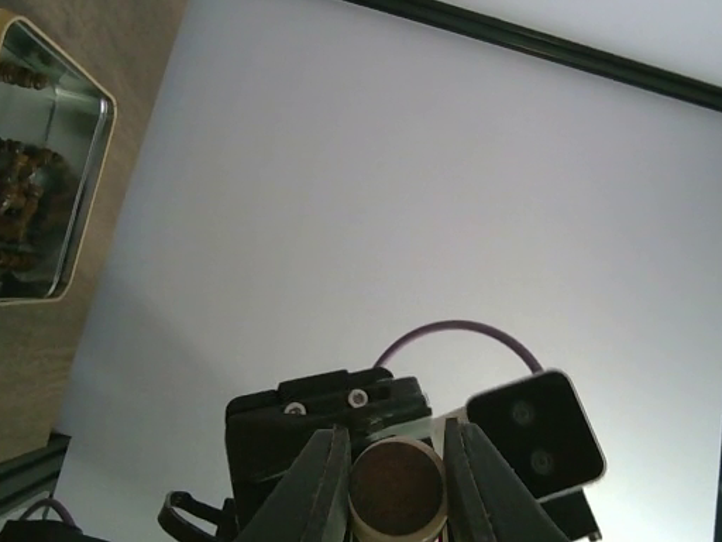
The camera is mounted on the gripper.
Pixel x=418, y=198 lies at roughly 33 inches from the camera.
The estimated distance from pixel x=435, y=122 to pixel x=129, y=227 is 19 inches.
Checking pixel x=129, y=227 against pixel x=64, y=213, the farther from the camera turns out to be pixel x=129, y=227.
Comparing how far pixel x=556, y=501 and pixel x=435, y=122 are from the camera, the nearer is pixel x=556, y=501.
From the lens, pixel x=288, y=98 is about 33 inches away.
